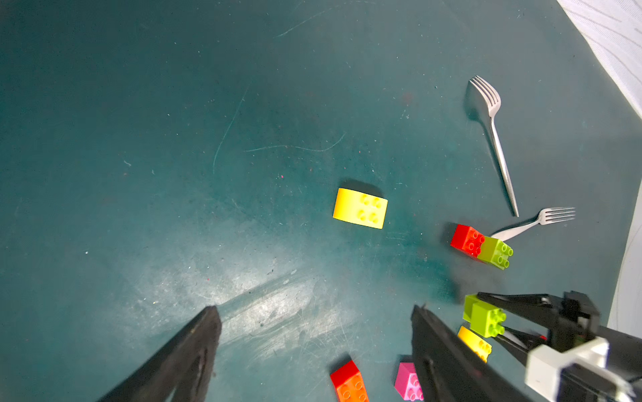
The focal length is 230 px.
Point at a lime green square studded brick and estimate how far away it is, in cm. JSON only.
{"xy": [496, 253], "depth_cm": 29.7}
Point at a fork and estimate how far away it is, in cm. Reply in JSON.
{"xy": [551, 215], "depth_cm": 40.8}
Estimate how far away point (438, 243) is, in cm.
31.3
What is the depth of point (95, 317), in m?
0.179
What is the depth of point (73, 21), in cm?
16.5
